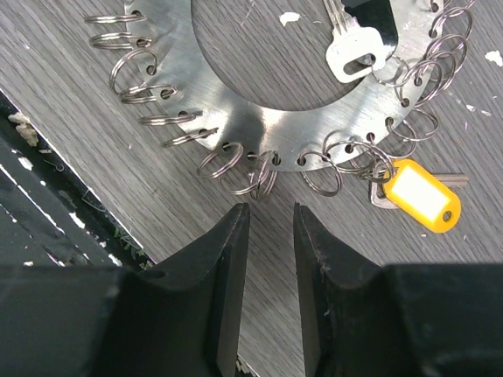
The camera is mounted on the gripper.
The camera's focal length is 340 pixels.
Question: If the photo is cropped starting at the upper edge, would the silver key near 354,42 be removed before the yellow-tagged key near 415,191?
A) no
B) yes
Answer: B

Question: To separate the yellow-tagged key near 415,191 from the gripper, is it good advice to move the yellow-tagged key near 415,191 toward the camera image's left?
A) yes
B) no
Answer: B

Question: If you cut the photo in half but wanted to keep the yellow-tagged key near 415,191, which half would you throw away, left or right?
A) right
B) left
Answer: B

